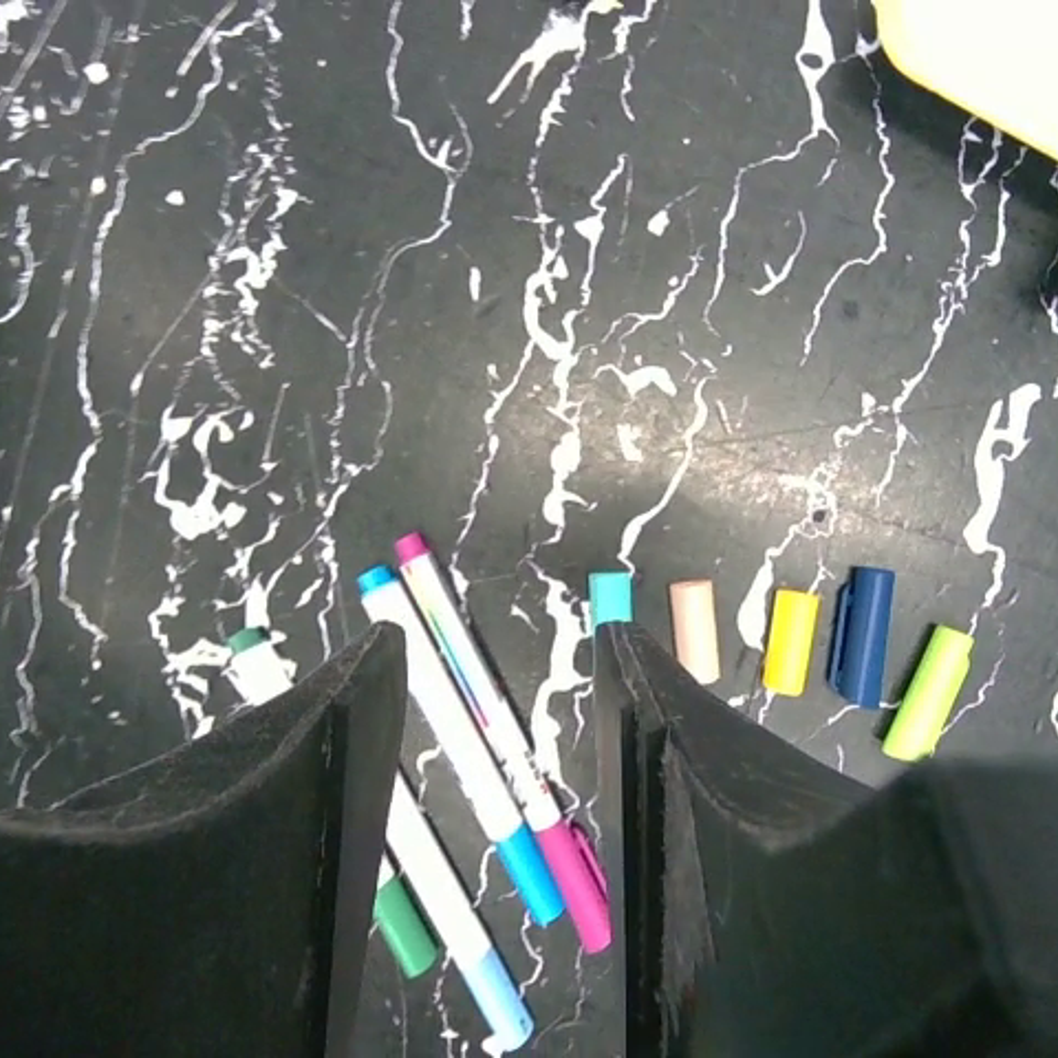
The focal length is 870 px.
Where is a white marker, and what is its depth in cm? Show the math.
Pixel: (384, 600)
Edge pixels: (368, 569), (553, 918)
Span in pixels = √((553 − 368)² + (918 − 569)²) = 395 px
True span ≈ 12.2 cm
Depth = focal length × true span ÷ span in pixels = 870 × 12.2 ÷ 395 = 26.9 cm
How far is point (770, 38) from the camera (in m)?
0.259
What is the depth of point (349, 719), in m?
0.106
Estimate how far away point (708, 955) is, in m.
0.068
